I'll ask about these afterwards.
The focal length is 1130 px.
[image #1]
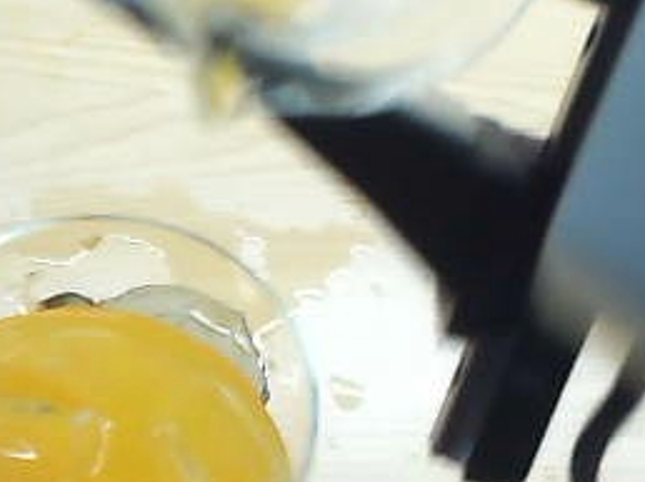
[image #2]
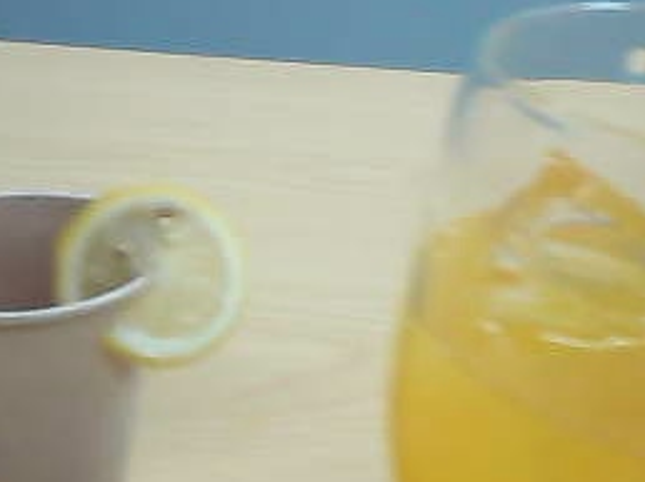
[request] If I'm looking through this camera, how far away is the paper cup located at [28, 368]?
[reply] About 29.0 centimeters
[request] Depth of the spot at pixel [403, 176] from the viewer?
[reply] About 61.9 centimeters
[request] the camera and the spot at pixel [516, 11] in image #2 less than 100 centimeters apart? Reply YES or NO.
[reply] YES
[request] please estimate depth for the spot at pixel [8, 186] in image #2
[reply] About 56.6 centimeters
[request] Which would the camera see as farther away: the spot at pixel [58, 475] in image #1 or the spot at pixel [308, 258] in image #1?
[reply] The spot at pixel [308, 258] in image #1
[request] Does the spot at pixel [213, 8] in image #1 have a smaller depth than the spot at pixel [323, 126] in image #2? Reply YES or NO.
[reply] YES
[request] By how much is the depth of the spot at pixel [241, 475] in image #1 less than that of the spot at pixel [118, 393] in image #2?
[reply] 10.2 centimeters
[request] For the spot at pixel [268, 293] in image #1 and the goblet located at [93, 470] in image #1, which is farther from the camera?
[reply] The spot at pixel [268, 293] in image #1
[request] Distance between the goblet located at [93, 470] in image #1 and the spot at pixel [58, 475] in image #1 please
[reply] About 0.6 centimeters
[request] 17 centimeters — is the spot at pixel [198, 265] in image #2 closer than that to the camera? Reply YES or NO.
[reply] NO
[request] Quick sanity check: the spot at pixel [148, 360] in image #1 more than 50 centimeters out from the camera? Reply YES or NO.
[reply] NO
